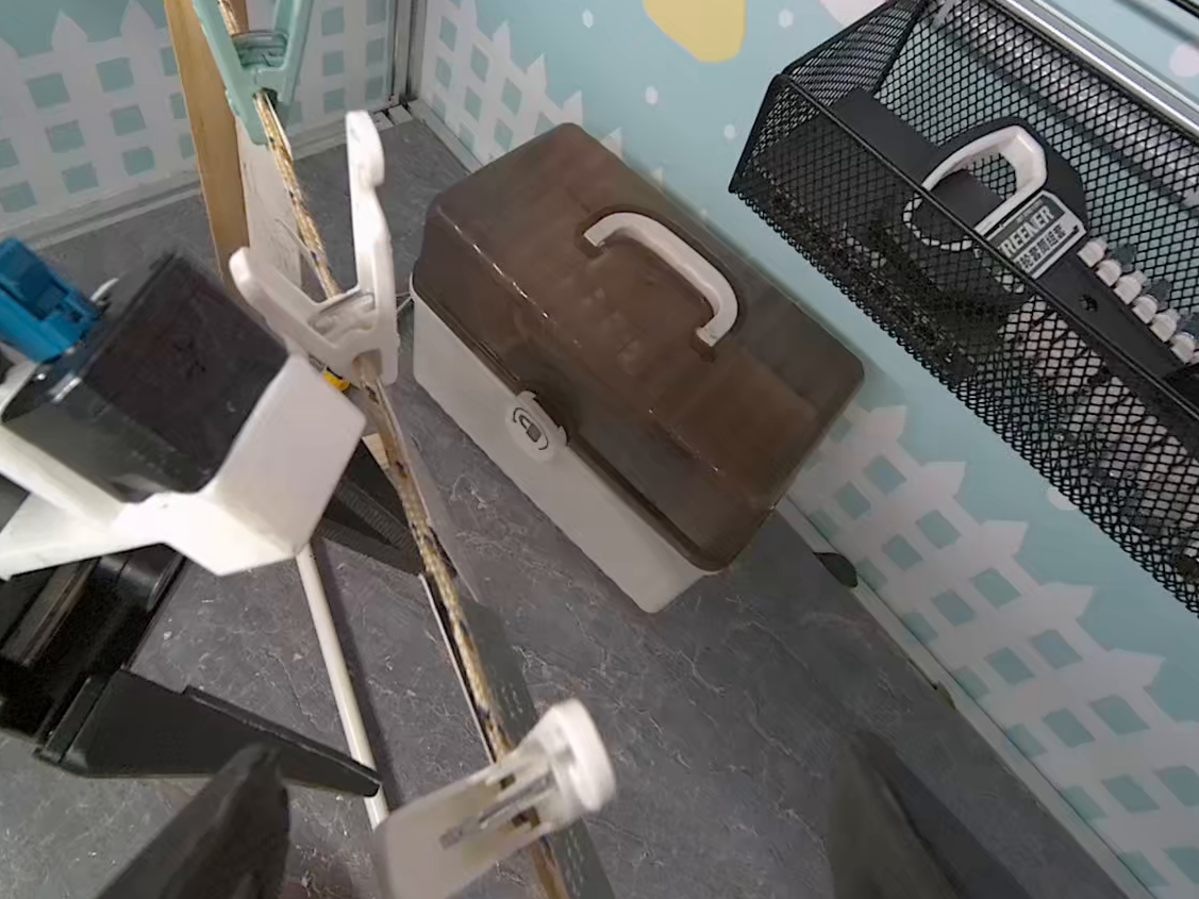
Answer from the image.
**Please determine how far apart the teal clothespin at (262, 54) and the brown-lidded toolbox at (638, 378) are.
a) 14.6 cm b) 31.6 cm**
b)

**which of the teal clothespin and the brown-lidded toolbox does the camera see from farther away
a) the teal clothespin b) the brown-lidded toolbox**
b)

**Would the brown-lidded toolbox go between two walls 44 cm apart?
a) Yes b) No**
a)

